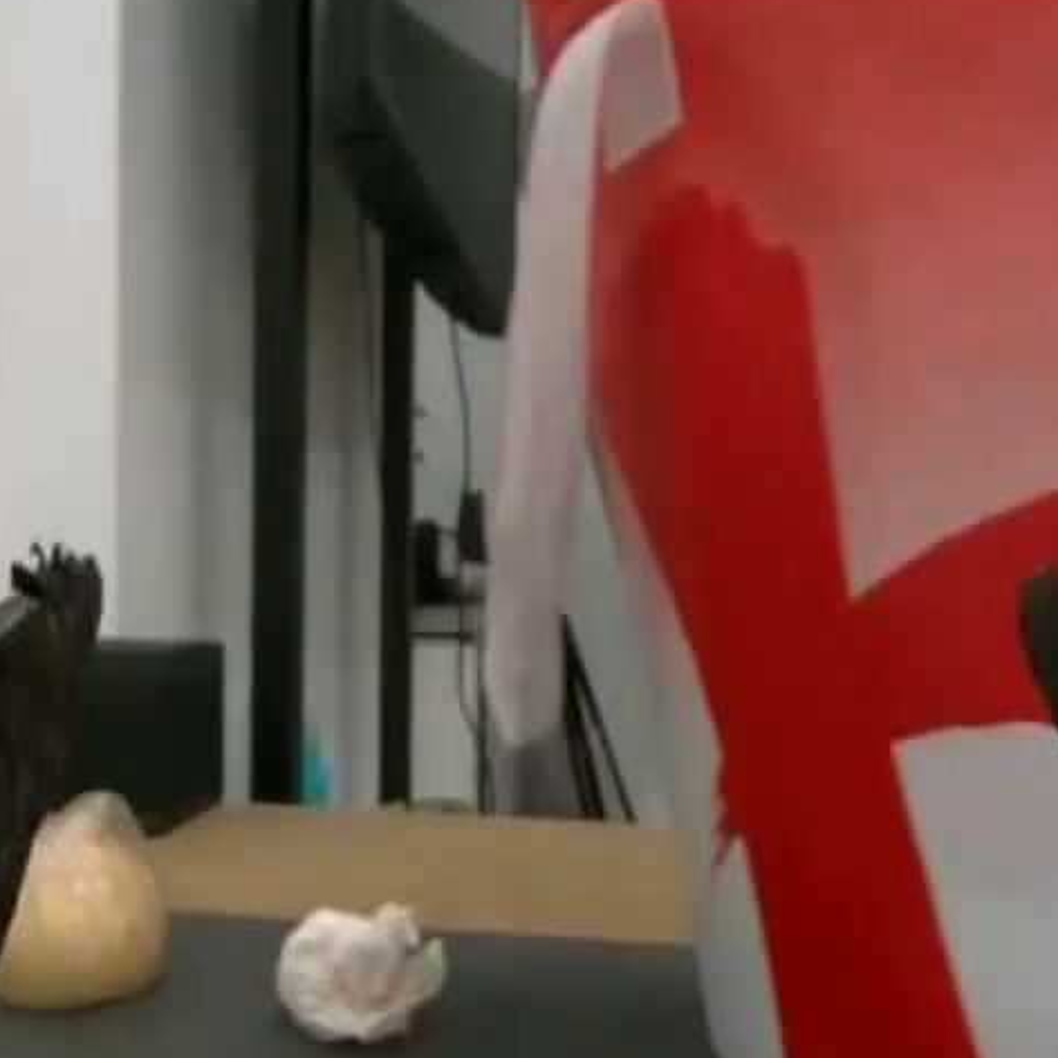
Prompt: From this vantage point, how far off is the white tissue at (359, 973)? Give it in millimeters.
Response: About 433 millimeters from the camera.

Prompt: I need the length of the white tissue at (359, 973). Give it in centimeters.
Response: Probably 6.9 centimeters.

